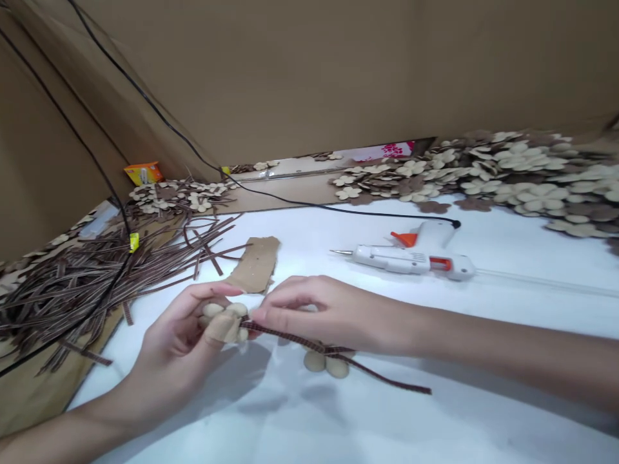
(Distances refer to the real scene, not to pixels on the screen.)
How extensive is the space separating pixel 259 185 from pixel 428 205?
1.127 ft

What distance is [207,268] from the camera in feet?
0.902

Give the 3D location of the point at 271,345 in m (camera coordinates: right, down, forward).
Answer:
(-0.037, 0.144, 0.194)

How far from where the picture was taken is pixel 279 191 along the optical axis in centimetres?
46.2

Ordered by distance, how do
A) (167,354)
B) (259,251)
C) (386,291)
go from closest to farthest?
(167,354), (386,291), (259,251)

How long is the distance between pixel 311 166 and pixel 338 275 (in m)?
0.450

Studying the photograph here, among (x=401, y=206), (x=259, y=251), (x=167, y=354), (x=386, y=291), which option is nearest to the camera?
(x=167, y=354)

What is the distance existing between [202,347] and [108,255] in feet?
0.989

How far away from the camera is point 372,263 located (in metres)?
0.267

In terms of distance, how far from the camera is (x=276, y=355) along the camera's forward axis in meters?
0.186

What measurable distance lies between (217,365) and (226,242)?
20.9 cm

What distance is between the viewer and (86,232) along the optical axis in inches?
13.46

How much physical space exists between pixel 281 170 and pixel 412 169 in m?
0.310

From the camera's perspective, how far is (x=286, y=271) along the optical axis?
27.0 centimetres

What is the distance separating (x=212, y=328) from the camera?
137 millimetres

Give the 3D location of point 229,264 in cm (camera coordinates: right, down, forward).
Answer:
(-11.8, 6.4, 28.2)

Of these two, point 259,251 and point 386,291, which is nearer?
point 386,291

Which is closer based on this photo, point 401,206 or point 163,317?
point 163,317

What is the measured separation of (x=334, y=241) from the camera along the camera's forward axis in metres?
0.320

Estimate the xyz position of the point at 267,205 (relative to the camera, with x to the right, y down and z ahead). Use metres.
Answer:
(-0.088, -0.074, 0.417)

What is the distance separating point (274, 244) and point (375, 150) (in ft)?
1.510

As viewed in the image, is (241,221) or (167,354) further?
(241,221)

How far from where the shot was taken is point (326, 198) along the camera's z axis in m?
0.427
